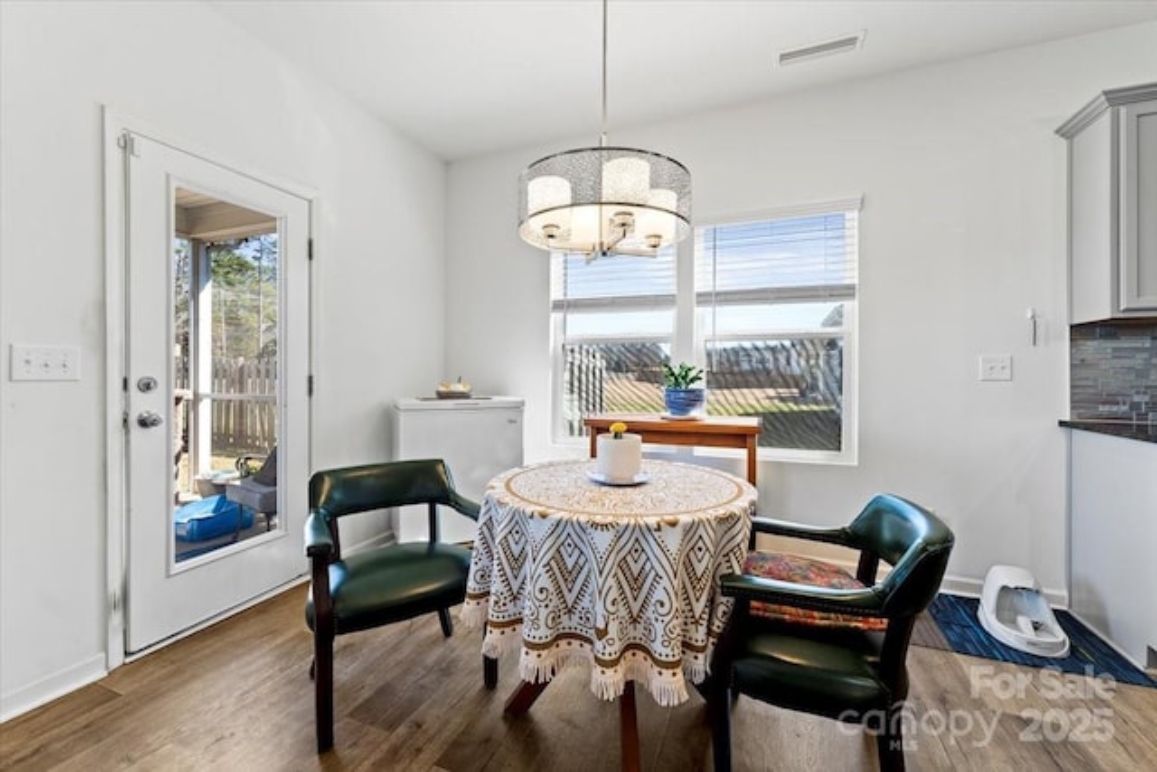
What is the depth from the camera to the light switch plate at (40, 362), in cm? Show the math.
Edges: (9, 362), (80, 363)
Actual size across the view ≈ 24.7 cm
Apparent size = √((80 − 9)² + (363 − 362)²) = 71 px
Focal length ≈ 510 px
Distance = focal length × actual size ÷ apparent size = 510 × 24.7 ÷ 71 = 177.4 cm
